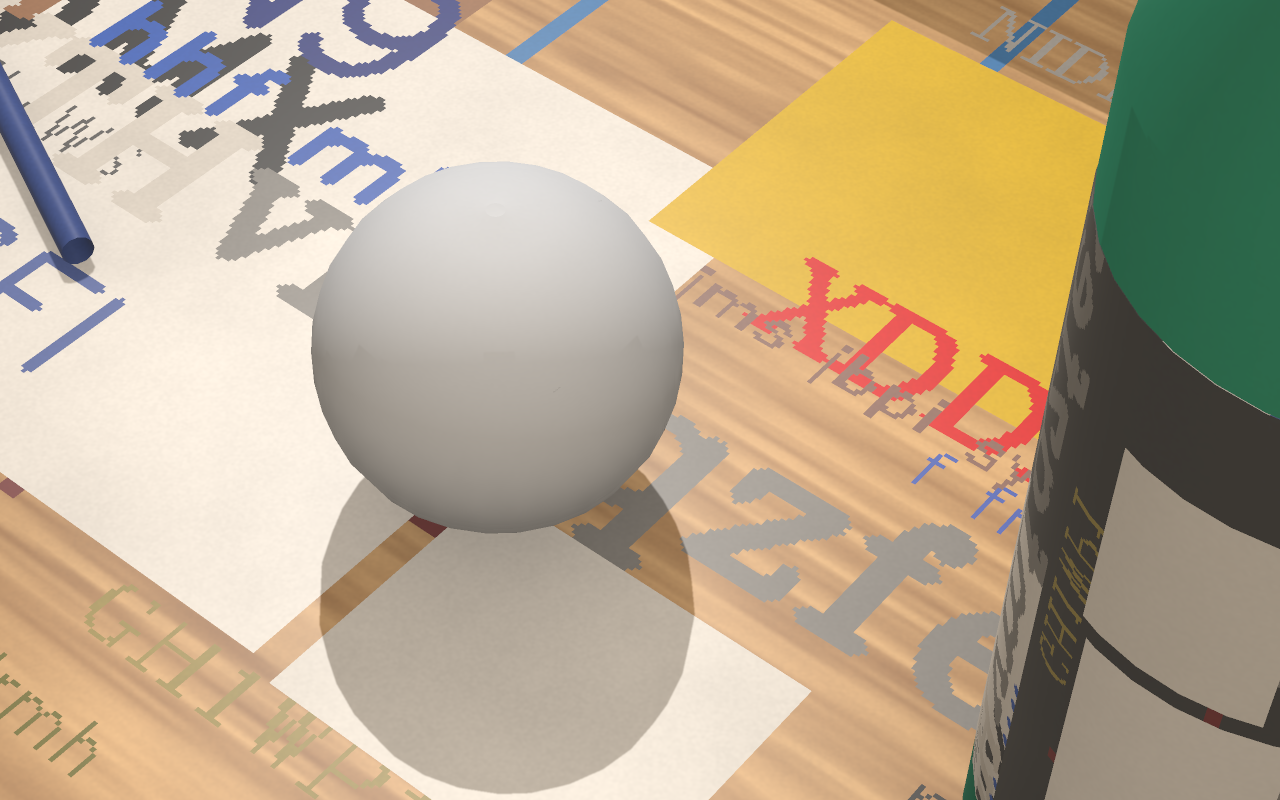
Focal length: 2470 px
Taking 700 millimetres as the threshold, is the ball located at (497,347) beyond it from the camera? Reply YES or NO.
NO

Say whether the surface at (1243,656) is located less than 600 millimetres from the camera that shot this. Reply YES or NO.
YES

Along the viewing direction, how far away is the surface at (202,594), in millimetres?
349

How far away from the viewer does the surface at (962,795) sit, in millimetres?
329

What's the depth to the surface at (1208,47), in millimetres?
220

